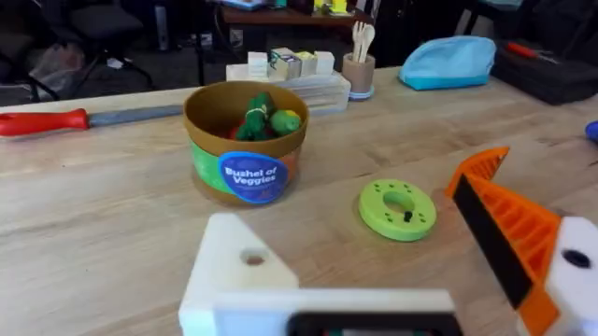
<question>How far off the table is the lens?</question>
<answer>Around 282 millimetres.</answer>
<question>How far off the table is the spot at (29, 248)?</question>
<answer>Around 0 millimetres.</answer>
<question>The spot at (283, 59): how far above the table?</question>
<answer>Around 80 millimetres.</answer>
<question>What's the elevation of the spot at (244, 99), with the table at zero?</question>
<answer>Around 78 millimetres.</answer>
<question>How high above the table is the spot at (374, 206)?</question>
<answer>Around 19 millimetres.</answer>
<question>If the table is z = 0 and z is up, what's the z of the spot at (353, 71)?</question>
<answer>Around 54 millimetres.</answer>
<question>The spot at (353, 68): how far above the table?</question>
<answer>Around 58 millimetres.</answer>
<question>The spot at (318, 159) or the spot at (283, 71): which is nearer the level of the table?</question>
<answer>The spot at (318, 159).</answer>
